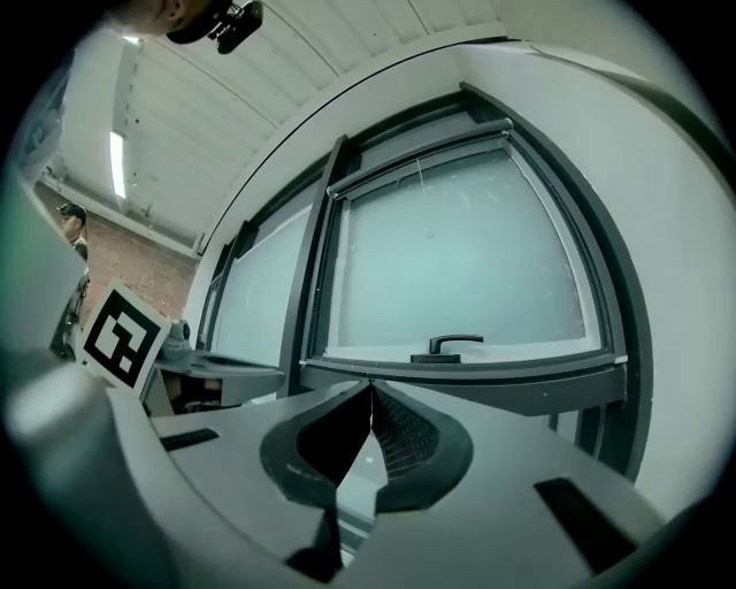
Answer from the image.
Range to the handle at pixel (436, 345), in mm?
Maybe 381mm.
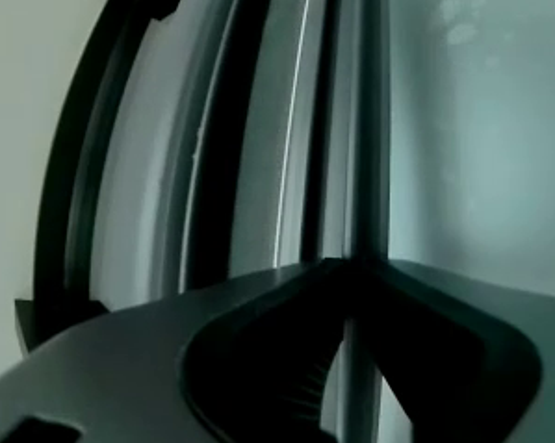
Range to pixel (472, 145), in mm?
Maybe 121mm.
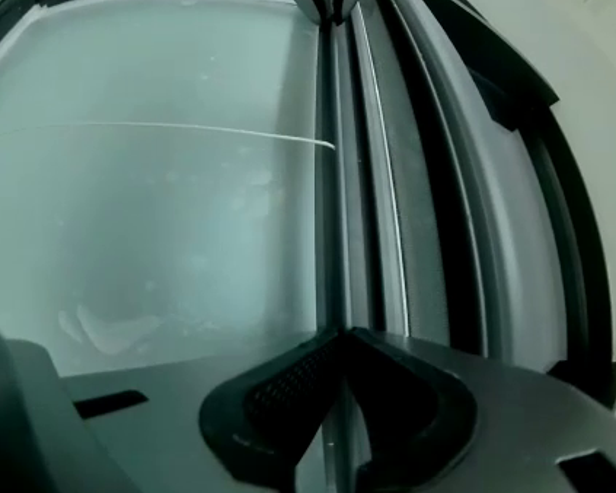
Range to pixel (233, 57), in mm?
Maybe 183mm.
